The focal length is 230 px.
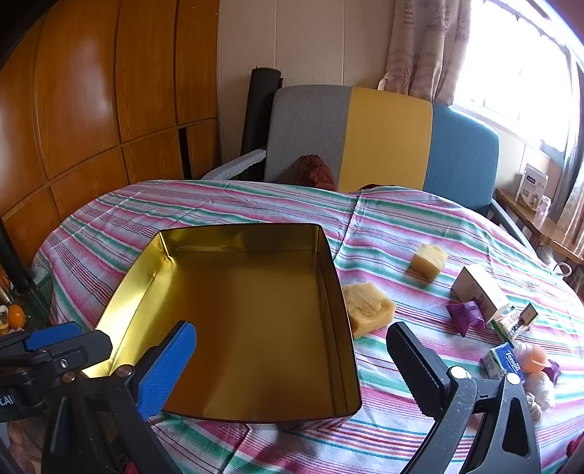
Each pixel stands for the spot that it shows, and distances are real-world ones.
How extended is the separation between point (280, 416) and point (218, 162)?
156.4 centimetres

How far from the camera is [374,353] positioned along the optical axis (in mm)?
221

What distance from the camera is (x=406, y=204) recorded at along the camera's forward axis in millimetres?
483

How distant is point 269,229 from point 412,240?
11.37 inches

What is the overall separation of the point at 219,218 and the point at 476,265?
508 mm

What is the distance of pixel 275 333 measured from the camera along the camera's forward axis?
247 mm

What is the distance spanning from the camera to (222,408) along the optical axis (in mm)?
168

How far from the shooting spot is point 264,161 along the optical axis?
1.108m

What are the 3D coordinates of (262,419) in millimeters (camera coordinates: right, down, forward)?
(-28, 169, 162)

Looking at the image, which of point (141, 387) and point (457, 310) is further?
point (457, 310)

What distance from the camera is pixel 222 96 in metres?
1.272

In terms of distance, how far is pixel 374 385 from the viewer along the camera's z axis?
0.617 feet

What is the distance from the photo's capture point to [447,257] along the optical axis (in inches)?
15.13

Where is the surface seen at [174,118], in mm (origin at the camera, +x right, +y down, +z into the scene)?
(-631, -662, 1007)

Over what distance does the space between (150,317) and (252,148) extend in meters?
1.084

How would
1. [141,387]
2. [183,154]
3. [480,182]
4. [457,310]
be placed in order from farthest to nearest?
[183,154] > [480,182] > [457,310] > [141,387]

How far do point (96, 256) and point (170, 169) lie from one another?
874 millimetres

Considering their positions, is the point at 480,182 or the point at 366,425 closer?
the point at 366,425

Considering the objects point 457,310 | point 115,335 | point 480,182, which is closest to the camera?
point 115,335

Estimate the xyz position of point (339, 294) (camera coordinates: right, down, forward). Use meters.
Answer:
(0.050, 0.061, 0.234)

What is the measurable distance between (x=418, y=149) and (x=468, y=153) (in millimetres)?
250

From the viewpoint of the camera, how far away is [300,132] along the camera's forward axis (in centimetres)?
99.8

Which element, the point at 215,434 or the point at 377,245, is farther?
the point at 377,245
